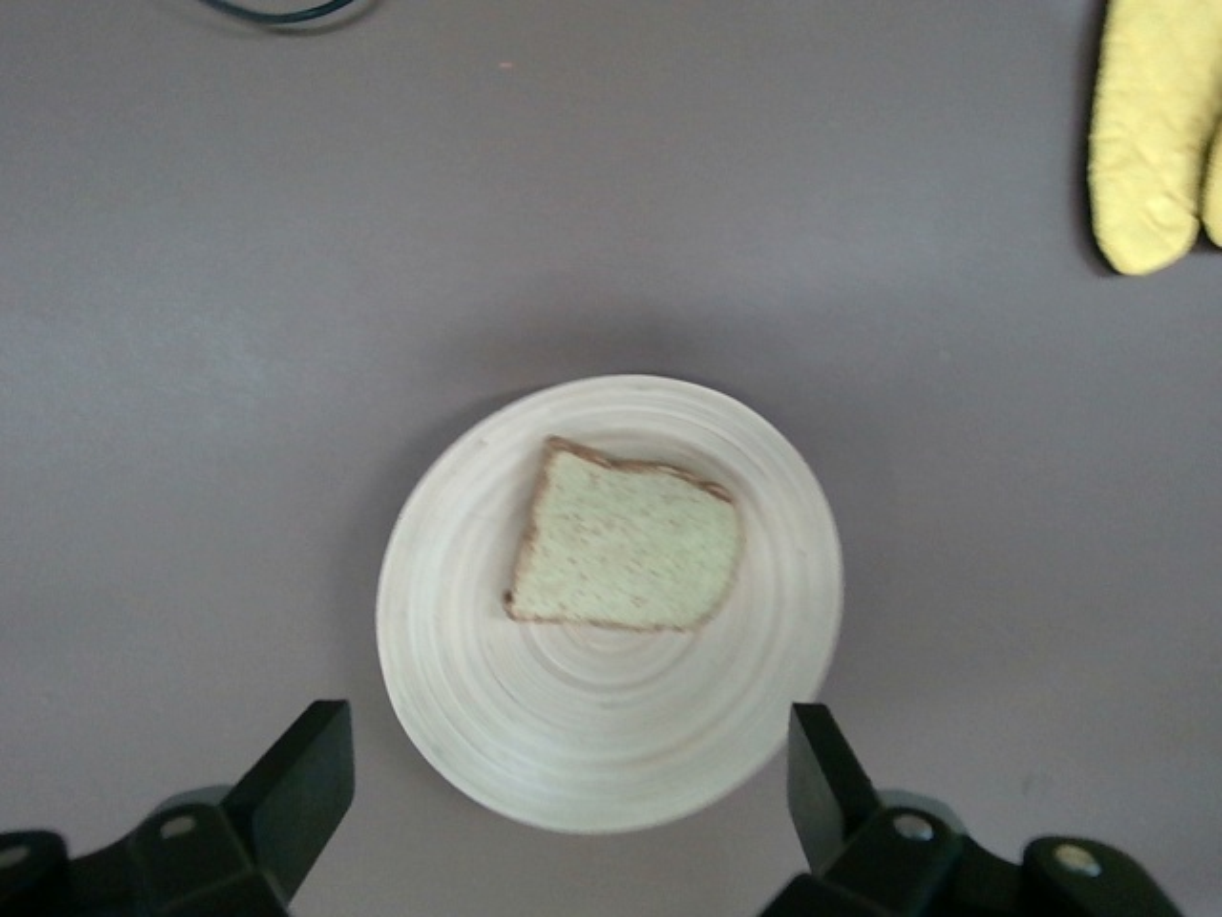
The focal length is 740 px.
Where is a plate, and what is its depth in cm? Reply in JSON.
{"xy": [583, 730], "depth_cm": 49.9}
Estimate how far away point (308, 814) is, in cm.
13.1
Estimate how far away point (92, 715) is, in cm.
44.1
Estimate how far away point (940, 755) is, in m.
0.598
